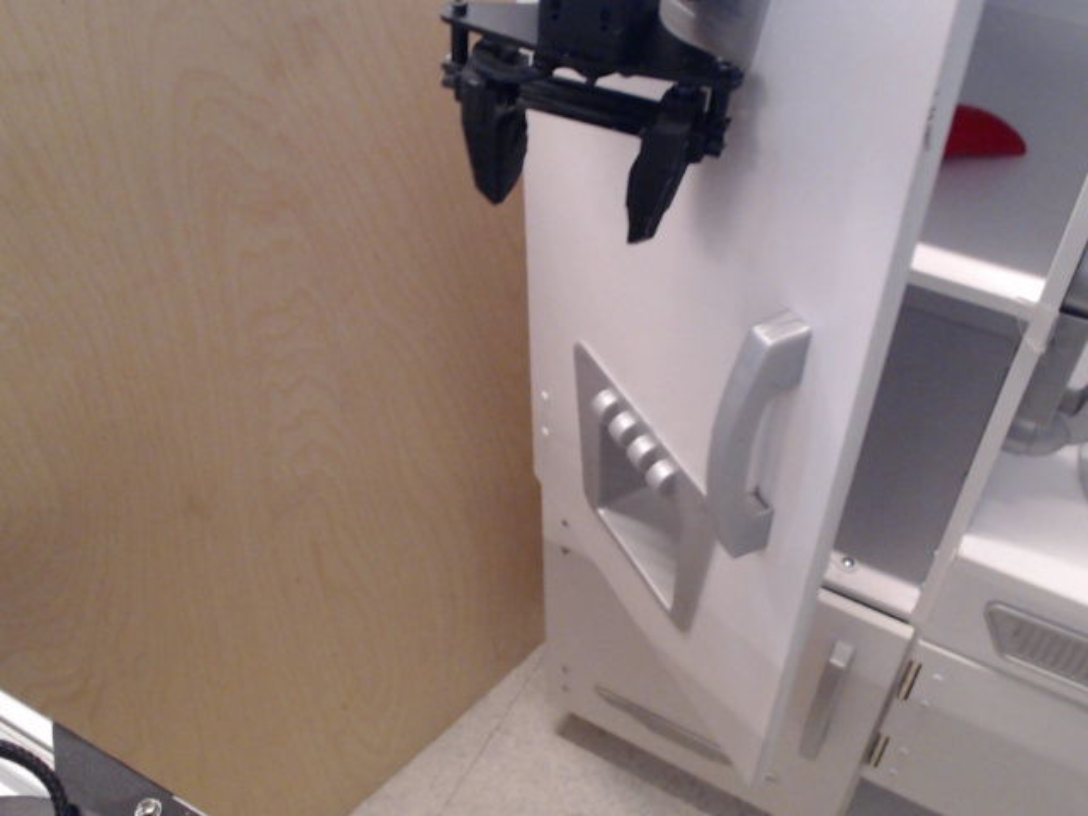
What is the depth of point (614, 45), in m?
0.324
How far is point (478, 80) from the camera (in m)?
0.350
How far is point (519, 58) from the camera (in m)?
0.365
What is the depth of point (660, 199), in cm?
35.5
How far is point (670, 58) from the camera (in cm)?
33.5
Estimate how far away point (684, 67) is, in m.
0.332
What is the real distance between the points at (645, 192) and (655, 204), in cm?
0.6
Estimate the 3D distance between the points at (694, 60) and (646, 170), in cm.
3.8
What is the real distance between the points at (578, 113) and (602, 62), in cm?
2.7
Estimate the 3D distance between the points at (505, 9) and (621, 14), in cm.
5.2
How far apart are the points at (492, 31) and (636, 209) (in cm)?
7.7
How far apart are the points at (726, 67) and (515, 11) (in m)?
0.075
